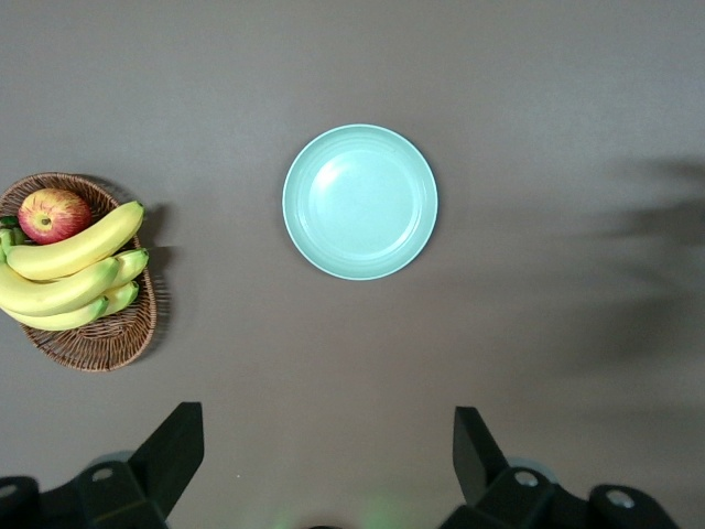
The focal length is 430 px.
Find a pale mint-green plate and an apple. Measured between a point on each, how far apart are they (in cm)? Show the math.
Pale mint-green plate: at (360, 195), depth ≈ 56.5 cm
Apple: at (52, 215), depth ≈ 51.7 cm
Offset in the image plane ≈ 37.9 cm
Depth offset = 56.5 - 51.7 = 4.8 cm
Total distance = √(offset in the image plane² + depth offset²) = √(37.9² + 4.8²) = 38.2 cm
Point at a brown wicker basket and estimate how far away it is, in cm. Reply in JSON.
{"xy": [111, 342], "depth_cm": 61.8}
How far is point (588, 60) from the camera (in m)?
0.52
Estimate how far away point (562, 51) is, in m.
0.52
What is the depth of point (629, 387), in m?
0.62
